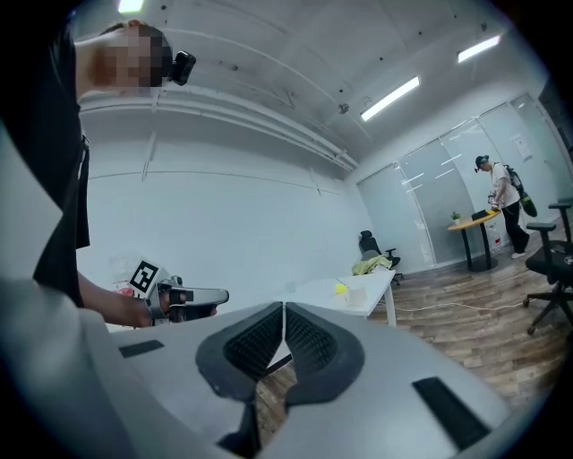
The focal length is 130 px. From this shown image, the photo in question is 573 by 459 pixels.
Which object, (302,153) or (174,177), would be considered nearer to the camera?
(174,177)

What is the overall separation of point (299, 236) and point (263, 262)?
600 millimetres

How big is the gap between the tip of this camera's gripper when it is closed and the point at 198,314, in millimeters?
242

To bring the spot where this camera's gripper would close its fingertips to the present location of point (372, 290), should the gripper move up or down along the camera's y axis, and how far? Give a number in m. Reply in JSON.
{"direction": "down", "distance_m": 0.303}

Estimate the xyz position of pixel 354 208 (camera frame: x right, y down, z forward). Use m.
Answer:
(1.618, -0.477, 3.025)

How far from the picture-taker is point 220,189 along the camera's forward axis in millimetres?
1283

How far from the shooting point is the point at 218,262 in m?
1.047

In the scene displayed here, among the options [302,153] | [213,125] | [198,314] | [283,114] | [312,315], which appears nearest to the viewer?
[312,315]

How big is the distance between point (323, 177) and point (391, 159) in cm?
156.3

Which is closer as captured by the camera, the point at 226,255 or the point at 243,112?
the point at 226,255

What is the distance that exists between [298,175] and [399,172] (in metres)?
2.132

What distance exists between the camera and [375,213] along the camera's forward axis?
8.797 ft

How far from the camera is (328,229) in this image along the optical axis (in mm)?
2098

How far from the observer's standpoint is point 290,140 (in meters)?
1.777

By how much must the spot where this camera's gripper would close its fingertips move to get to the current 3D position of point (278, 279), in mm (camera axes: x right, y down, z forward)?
(-79, 462, 1209)

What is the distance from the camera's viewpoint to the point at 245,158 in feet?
5.300

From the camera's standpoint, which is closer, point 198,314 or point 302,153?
point 198,314

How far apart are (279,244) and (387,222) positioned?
8.011 feet

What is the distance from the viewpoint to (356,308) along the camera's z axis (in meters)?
0.524

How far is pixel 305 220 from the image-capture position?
1850 mm

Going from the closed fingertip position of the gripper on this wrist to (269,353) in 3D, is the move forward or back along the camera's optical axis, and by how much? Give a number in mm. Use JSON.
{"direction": "back", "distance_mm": 24}

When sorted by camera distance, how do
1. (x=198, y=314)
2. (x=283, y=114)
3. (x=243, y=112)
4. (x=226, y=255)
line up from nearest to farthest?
(x=198, y=314)
(x=226, y=255)
(x=243, y=112)
(x=283, y=114)

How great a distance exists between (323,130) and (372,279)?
2.817 metres

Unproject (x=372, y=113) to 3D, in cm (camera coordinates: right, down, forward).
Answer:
(133.8, -180.0, 152.3)

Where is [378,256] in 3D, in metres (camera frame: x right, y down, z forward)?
(1.489, 0.467, 1.953)

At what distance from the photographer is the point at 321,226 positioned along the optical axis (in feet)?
6.630

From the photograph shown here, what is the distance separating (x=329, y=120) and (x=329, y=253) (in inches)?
101.17
